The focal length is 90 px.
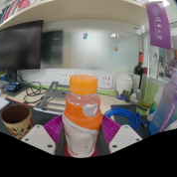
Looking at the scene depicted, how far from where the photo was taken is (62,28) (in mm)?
429

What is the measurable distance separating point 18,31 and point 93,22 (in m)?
0.490

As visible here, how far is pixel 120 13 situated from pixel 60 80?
1.757 ft

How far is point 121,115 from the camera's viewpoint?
1.103 feet

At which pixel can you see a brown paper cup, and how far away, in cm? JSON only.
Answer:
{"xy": [16, 119], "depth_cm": 17.1}

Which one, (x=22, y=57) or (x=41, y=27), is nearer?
(x=41, y=27)

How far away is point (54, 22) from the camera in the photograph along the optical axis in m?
0.405

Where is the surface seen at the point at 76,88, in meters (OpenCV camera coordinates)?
(-0.013, 0.000, 0.092)

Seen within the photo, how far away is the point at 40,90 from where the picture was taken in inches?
19.22

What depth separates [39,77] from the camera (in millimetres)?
527

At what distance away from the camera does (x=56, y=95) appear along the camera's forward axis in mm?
394

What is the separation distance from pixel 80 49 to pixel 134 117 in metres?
0.468

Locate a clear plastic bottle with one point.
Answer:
(168, 103)

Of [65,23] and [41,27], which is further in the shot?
[65,23]

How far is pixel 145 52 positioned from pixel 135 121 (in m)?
0.417

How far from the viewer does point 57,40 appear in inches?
18.32

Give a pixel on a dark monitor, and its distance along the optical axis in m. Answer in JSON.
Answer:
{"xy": [17, 48], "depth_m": 0.361}

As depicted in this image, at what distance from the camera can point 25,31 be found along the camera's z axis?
33.5 centimetres

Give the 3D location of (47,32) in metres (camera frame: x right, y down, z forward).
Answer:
(-0.270, -0.369, 0.439)
